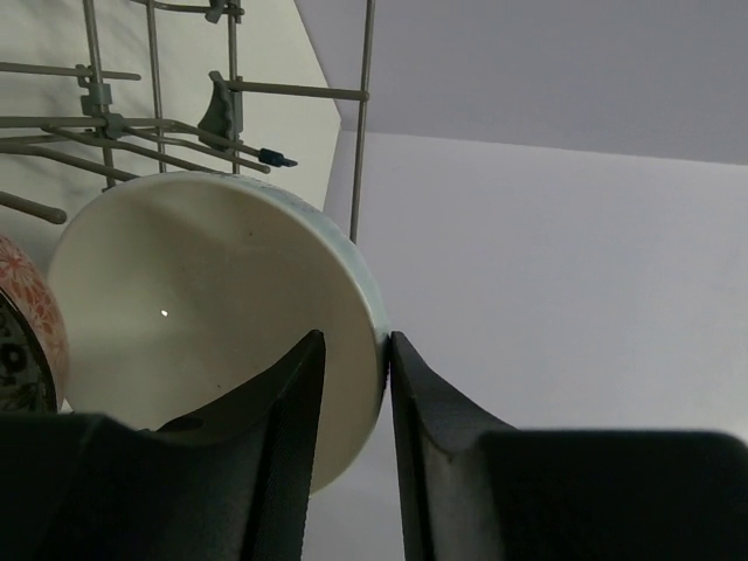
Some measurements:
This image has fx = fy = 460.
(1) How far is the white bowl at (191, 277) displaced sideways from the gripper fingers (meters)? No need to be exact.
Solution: left by 0.06 m
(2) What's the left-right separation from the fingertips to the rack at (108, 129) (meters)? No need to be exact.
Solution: left by 0.13 m
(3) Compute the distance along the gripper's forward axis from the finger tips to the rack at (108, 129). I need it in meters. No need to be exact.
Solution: approx. 0.12 m
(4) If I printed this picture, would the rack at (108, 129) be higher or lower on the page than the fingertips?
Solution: higher
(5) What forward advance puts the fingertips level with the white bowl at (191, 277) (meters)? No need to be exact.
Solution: approx. 0.03 m
